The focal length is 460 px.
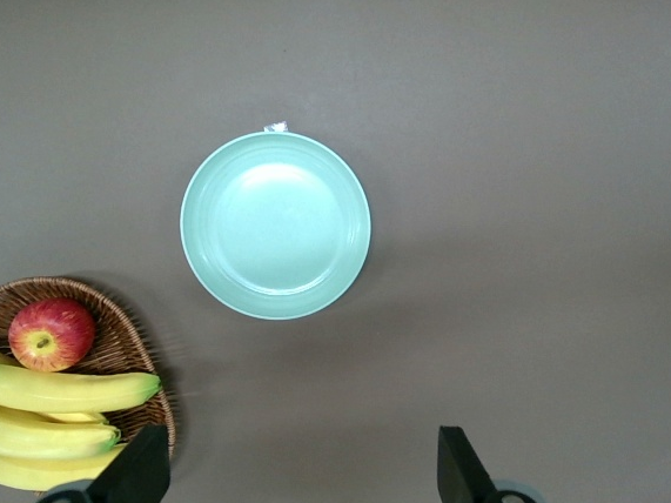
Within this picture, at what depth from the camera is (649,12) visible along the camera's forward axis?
1.538 feet

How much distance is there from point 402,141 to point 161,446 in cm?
40.7

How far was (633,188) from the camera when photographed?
1.632 feet

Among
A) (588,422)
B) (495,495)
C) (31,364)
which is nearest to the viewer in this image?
(495,495)

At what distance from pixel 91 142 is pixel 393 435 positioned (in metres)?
0.473

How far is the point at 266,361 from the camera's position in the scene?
0.523 m

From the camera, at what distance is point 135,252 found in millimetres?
500

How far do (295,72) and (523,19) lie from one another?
0.239m

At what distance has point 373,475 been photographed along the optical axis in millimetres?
548

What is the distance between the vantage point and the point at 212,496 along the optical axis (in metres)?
0.551

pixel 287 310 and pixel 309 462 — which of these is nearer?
pixel 287 310

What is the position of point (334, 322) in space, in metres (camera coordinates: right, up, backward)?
(-0.001, -0.081, -0.516)

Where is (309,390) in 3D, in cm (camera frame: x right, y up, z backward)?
(-3.0, -16.3, -52.9)

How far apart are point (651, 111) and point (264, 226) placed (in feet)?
1.409

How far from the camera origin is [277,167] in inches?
19.02

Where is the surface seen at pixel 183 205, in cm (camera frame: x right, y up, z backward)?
(-15.5, 4.7, -46.6)

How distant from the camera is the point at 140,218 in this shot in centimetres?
49.4

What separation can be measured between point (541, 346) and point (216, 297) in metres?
0.373

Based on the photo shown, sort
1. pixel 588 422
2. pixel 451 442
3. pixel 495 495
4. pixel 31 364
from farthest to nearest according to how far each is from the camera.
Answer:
pixel 588 422, pixel 31 364, pixel 451 442, pixel 495 495

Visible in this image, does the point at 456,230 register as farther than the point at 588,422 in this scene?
No

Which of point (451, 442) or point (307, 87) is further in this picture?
point (307, 87)

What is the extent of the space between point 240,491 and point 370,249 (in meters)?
0.340

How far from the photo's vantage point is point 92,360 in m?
0.508
